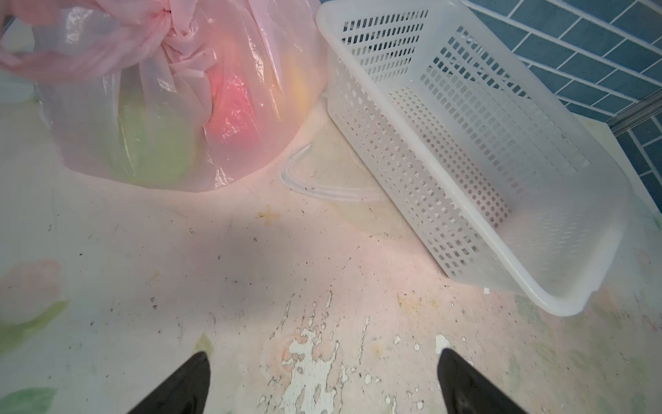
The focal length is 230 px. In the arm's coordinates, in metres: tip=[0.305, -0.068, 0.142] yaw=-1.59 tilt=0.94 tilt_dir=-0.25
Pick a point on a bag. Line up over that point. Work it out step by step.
Bag: pixel (233, 107)
Where the gripper would land: (280, 344)
Gap right in the picture ≈ -0.064 m
Gap up in the picture ≈ 0.181 m
Picture right, in the arm's axes = (cos(yaw), sin(yaw)) = (cos(-1.59), sin(-1.59)) = (-0.019, -1.000)
Picture up, in the arm's axes = (-sin(yaw), cos(yaw)) = (1.000, -0.019)
Move = gap right * picture right + gap up * picture up = -0.064 * (-0.019, -1.000) + 0.181 * (1.000, -0.019) = (0.182, 0.061) m
Goal = tip + move = (0.305, -0.068) + (0.182, 0.061) = (0.487, -0.007) m
Length of the move = sqrt(0.182^2 + 0.061^2) = 0.192 m
Lined up before moving (within 0.02 m)? 0.192 >= 0.02, so no
